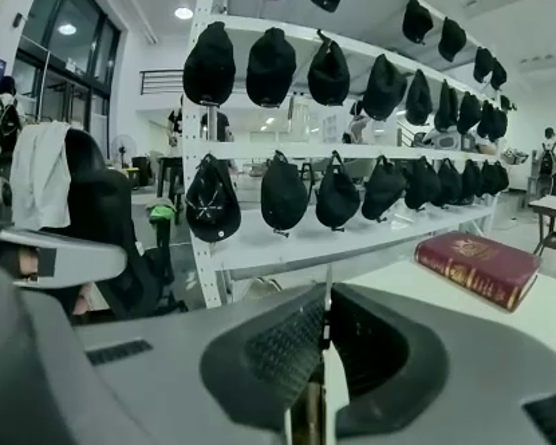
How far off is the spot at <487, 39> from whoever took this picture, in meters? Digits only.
1.007
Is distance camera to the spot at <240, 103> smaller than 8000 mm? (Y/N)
Y.
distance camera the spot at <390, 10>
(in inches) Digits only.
22.8
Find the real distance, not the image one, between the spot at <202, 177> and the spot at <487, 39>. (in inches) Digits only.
143.3
